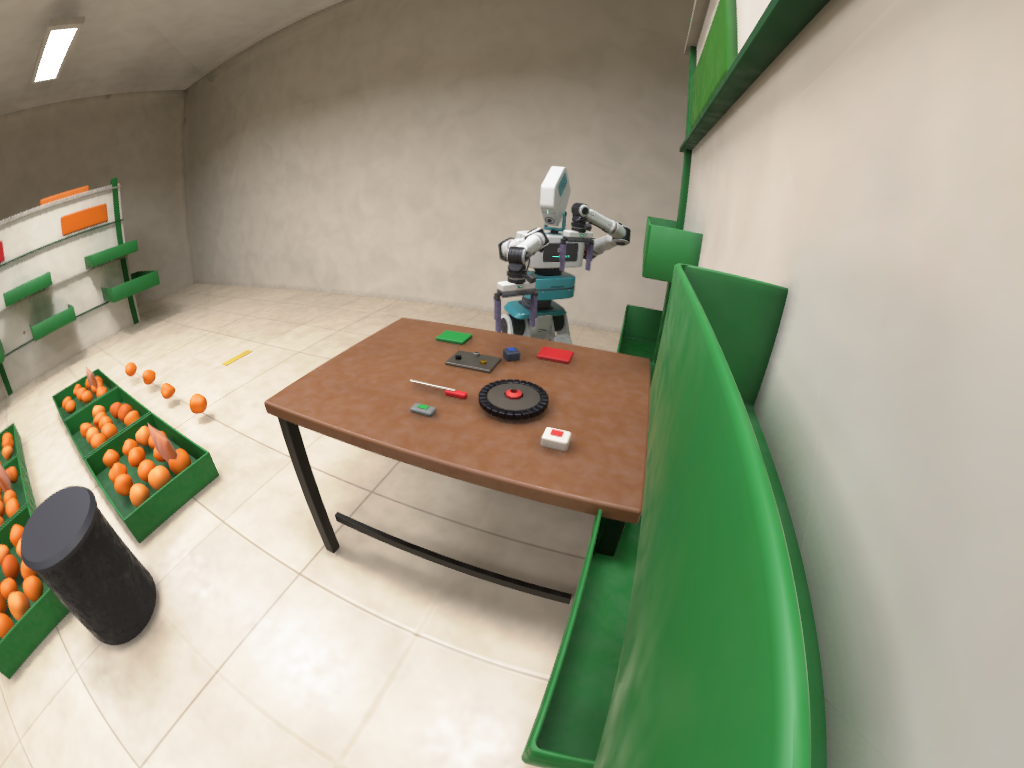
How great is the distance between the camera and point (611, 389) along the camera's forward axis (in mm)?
1312

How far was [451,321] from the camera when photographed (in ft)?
13.724

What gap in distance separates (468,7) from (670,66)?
2316 mm

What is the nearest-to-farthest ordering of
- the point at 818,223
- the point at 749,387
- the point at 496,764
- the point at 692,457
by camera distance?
the point at 692,457, the point at 818,223, the point at 749,387, the point at 496,764

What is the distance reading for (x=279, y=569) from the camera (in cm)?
137.9

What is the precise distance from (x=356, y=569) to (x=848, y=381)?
1740mm

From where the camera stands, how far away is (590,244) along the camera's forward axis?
5.299 ft

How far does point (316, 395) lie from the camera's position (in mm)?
1183

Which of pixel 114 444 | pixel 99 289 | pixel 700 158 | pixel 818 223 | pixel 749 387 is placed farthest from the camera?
pixel 99 289

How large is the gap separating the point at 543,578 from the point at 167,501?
2.002 metres

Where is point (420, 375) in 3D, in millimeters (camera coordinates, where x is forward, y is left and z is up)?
(1339, 320, 30)

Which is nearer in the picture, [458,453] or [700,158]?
[458,453]

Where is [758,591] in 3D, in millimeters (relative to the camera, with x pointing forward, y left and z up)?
(69, -58, -48)

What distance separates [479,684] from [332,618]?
62.6 cm

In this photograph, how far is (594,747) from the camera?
1.642ft

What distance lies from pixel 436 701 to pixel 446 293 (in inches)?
167.75

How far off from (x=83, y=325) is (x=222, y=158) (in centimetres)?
372.5

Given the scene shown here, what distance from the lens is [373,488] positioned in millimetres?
1911

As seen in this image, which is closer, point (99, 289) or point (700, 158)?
point (700, 158)

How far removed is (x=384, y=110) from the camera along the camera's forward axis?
12.283 feet

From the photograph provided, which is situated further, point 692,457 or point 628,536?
point 628,536

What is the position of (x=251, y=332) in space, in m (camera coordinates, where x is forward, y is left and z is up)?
(3.805, 3.027, 0.598)

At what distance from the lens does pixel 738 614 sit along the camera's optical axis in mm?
75
